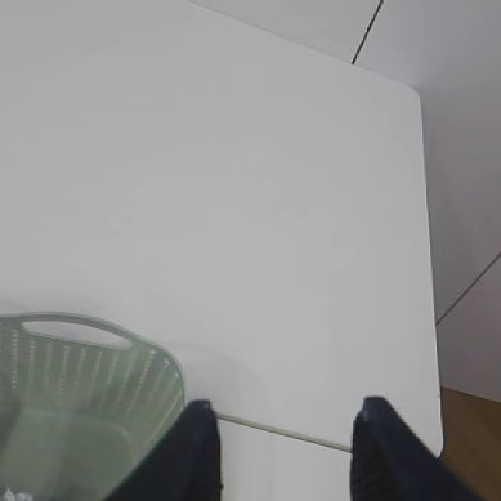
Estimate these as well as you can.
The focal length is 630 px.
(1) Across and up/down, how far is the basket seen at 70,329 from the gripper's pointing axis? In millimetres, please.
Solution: Move 135 millimetres to the left and 125 millimetres down.
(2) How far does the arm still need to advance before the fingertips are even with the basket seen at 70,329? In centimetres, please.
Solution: Approximately 26.9 centimetres.
